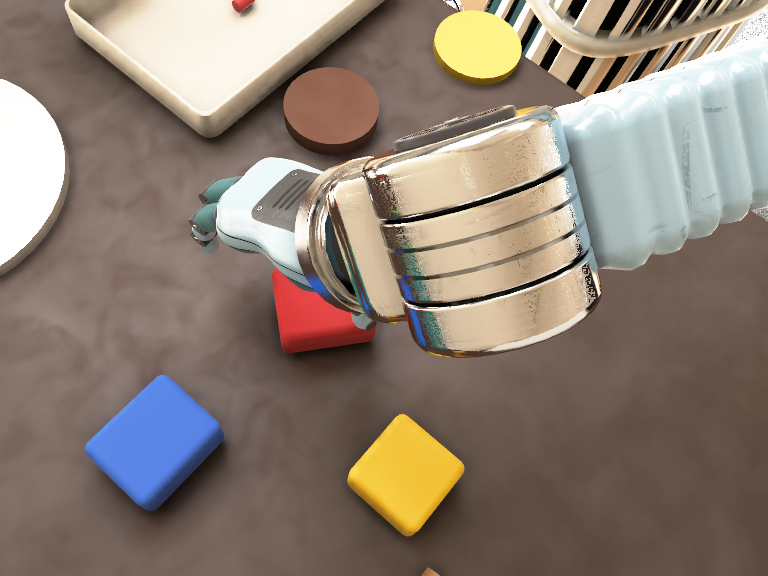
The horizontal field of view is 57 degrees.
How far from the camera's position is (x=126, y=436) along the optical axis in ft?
1.290

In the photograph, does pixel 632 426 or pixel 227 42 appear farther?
pixel 227 42

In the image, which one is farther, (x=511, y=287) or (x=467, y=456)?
(x=467, y=456)

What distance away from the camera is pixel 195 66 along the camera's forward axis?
537 mm

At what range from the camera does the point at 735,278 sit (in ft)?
1.656

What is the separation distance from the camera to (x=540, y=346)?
0.470 m

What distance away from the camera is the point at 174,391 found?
40.6 cm

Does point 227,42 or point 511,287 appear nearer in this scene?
point 511,287

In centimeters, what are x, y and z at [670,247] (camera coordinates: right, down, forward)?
(9.8, -1.4, 24.3)

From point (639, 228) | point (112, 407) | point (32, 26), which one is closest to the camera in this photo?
point (639, 228)

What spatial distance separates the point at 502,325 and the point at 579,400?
0.874 feet

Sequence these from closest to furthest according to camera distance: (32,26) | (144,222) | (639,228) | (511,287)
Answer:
(511,287), (639,228), (144,222), (32,26)

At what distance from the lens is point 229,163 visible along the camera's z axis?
50.7 centimetres

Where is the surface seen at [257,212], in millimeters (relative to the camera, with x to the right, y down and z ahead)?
(-59, -35, 328)

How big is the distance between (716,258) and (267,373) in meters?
0.328

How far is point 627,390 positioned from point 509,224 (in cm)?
29.6

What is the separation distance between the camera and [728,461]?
1.472 ft

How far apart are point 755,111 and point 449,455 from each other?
0.240m

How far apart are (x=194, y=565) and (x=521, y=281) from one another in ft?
0.933

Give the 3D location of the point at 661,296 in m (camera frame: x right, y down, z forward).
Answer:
(0.193, 0.006, 0.494)

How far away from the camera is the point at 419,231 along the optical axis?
214 millimetres

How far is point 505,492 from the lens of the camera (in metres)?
0.428

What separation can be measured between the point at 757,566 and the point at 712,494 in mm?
46
